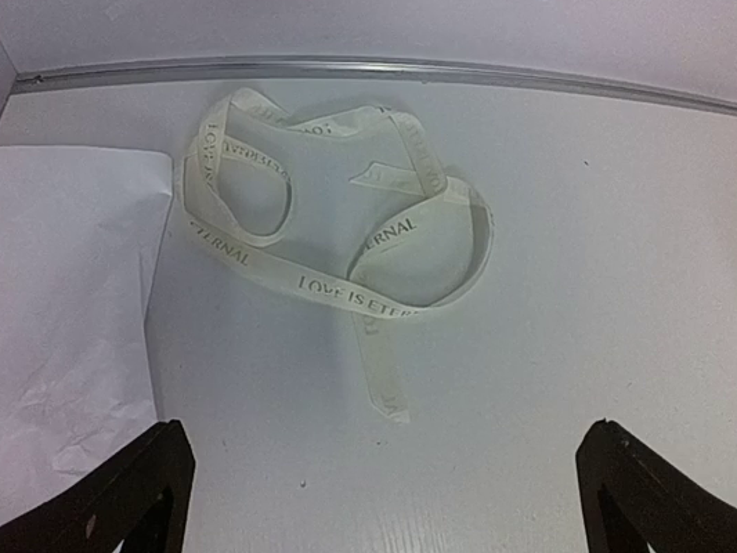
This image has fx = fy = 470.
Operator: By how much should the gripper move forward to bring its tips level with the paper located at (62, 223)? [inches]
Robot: Roughly 9.8 inches.
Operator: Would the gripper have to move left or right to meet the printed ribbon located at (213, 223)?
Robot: Left.
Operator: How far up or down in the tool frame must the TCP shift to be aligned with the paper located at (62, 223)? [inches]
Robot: Down 2.8 inches.
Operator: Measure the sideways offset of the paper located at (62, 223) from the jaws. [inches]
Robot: Left 11.5 inches.
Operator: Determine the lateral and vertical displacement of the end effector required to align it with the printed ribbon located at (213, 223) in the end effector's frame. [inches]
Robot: Left 5.8 inches, down 3.1 inches.
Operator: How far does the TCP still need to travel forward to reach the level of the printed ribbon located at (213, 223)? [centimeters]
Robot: Roughly 27.0 centimeters.
